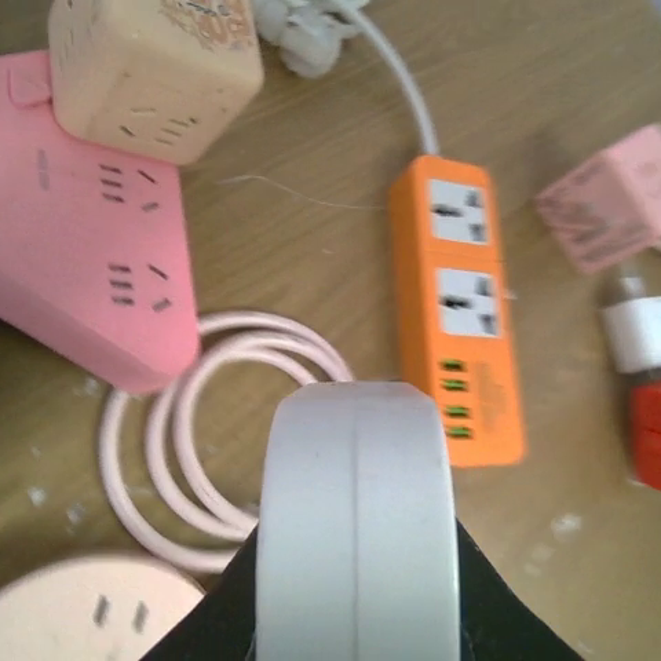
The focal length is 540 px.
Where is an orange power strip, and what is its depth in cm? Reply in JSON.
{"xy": [455, 329], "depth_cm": 26.0}
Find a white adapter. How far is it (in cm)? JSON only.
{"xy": [90, 609], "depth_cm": 17.7}
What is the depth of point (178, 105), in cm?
18.9
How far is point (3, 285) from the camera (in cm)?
17.3
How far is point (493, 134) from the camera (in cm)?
35.0
